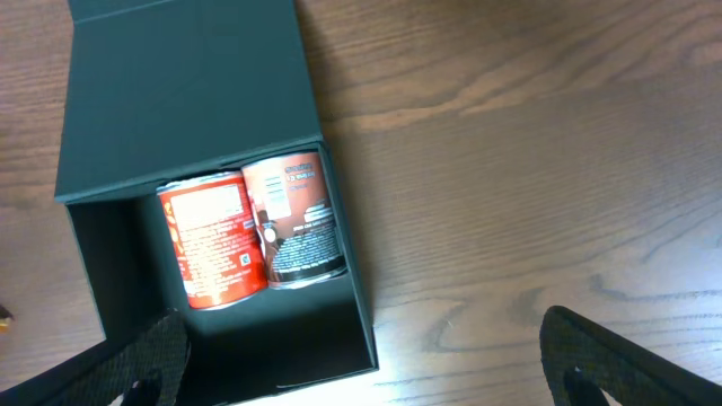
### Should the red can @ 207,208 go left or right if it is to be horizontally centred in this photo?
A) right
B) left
A

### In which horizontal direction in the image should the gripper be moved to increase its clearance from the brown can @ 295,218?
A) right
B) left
A

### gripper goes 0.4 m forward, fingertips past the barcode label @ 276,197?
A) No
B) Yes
B

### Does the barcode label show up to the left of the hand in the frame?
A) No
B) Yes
B

